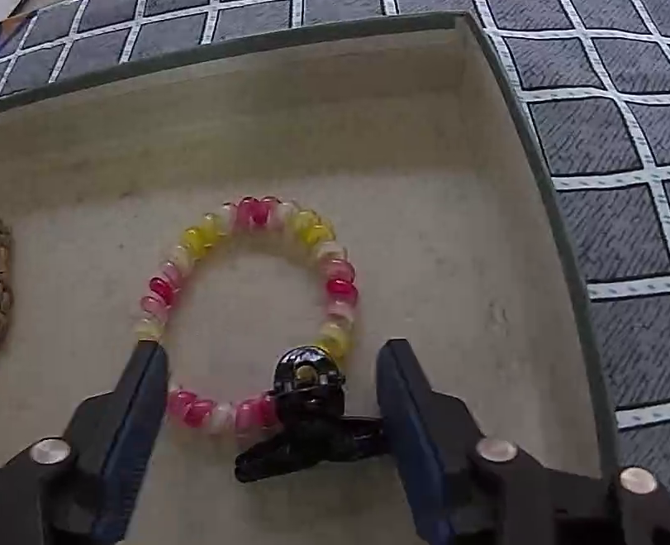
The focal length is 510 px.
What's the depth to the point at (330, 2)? 21cm.
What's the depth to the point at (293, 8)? 21cm.
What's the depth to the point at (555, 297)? 12cm.
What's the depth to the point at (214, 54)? 16cm.
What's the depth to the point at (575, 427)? 10cm.
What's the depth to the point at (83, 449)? 7cm.
